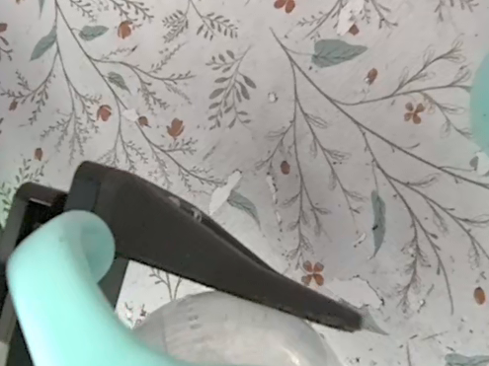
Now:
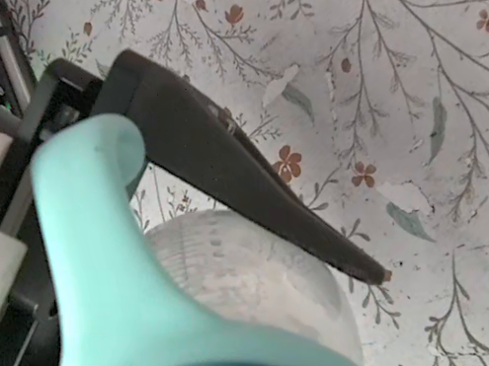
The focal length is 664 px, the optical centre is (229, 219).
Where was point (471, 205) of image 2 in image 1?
[419, 295]
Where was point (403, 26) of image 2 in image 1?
[335, 124]
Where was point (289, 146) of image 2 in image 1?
hidden
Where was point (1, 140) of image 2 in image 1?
moved
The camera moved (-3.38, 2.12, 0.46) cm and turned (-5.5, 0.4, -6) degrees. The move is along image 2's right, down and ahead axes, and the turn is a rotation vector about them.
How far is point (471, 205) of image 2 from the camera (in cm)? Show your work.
Match in image 1: (419, 295)
Lens distortion: small, but non-square pixels can throw off triangulation
Depth by eye ≈ 36.1 cm
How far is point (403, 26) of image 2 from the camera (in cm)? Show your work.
Match in image 1: (335, 124)
Lens distortion: small, but non-square pixels can throw off triangulation
Depth by eye ≈ 38.4 cm
